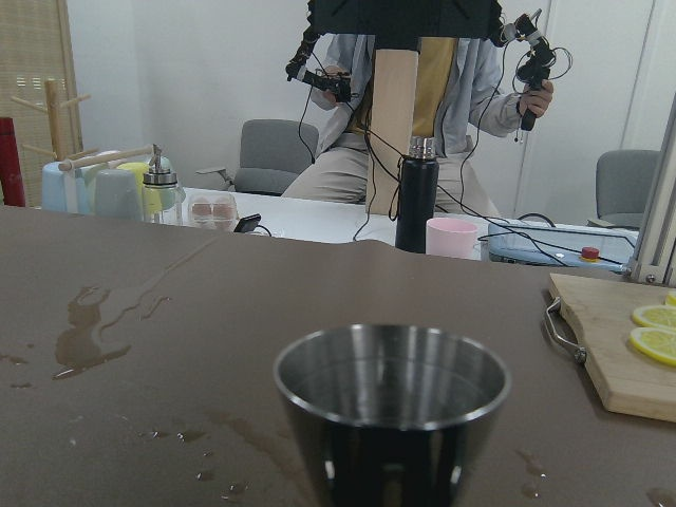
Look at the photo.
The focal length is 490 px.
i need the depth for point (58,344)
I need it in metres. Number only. 0.394
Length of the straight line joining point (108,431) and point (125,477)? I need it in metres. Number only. 0.045
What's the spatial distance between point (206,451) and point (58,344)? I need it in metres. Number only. 0.185
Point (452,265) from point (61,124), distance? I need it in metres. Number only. 0.908
